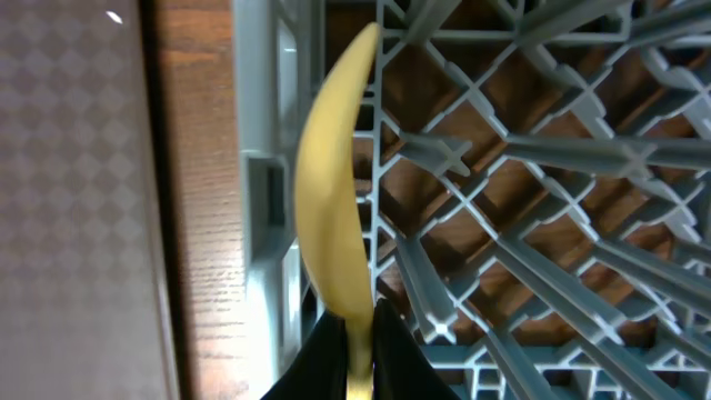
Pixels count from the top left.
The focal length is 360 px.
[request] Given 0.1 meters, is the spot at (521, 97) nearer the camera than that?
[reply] No.
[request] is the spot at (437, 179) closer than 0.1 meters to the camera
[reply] No.
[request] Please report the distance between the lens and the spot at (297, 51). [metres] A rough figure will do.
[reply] 0.12 meters.
